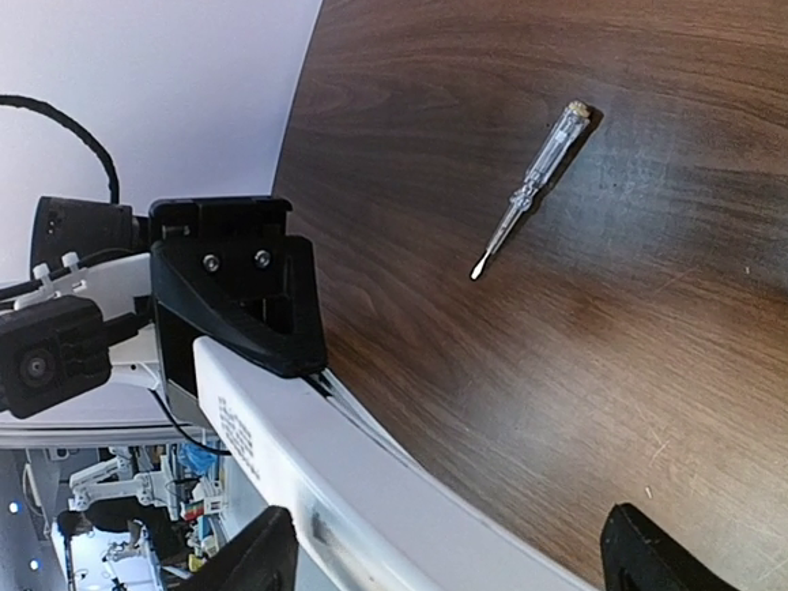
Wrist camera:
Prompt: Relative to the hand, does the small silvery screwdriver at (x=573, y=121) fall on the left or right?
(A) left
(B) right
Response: B

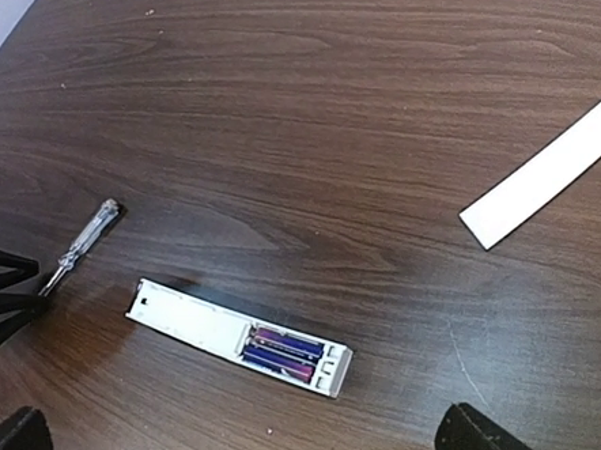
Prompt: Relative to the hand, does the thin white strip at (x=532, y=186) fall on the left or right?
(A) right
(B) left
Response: A

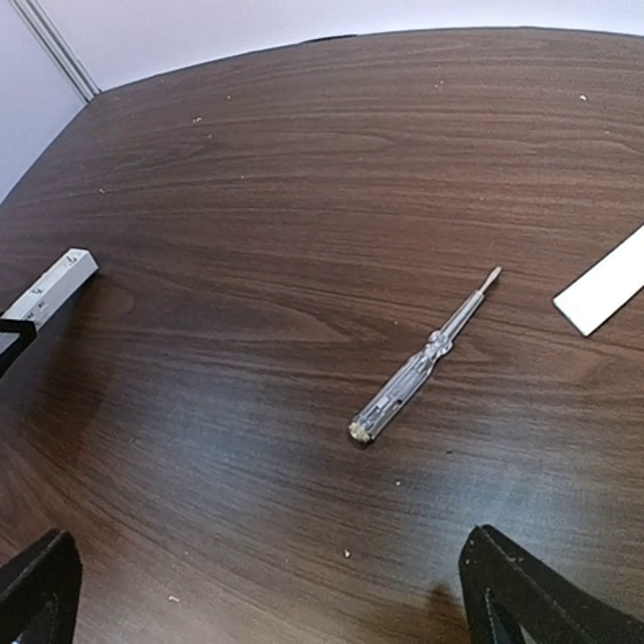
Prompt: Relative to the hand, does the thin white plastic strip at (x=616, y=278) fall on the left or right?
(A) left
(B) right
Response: B

